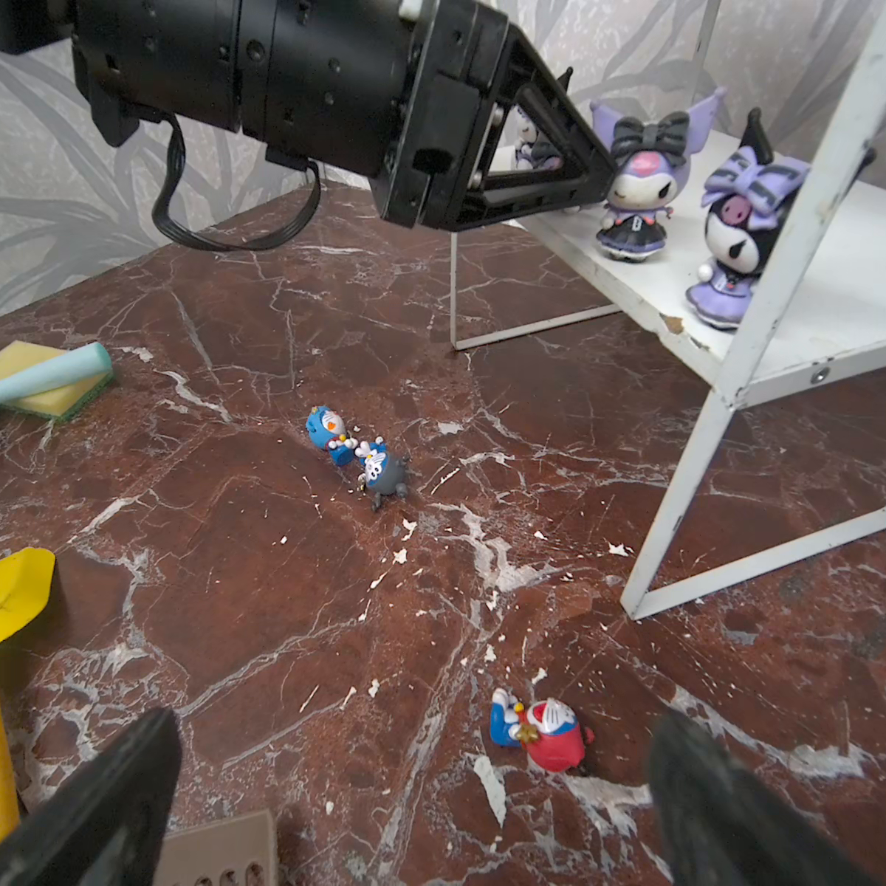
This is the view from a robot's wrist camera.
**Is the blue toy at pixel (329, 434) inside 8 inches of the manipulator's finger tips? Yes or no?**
no

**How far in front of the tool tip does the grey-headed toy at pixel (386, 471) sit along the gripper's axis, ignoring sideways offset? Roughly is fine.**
roughly 25 centimetres

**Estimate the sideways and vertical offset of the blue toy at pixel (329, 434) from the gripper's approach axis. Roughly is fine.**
6 centimetres left and 8 centimetres down

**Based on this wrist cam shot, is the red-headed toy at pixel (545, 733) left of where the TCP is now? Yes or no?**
no

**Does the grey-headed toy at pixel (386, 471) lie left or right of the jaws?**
left

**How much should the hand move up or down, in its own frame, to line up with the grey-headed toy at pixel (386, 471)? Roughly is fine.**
9 centimetres down

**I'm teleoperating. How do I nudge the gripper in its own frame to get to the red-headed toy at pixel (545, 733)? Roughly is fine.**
7 centimetres right, 13 centimetres down and 9 centimetres forward

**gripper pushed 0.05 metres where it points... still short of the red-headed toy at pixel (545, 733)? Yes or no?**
yes

